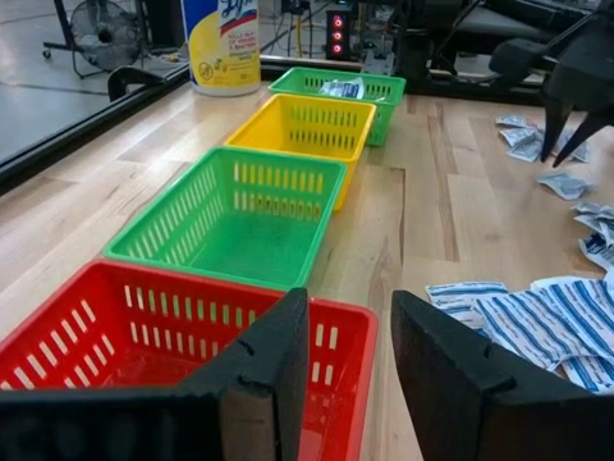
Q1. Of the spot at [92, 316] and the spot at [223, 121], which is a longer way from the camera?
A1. spot at [223, 121]

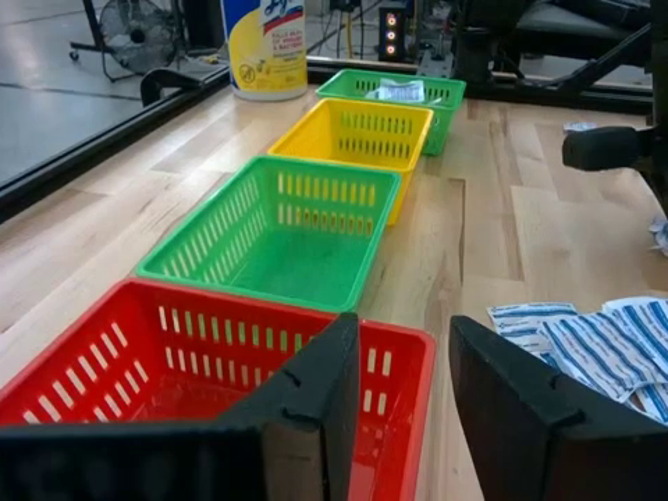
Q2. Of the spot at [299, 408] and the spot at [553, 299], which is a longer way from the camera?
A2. spot at [553, 299]

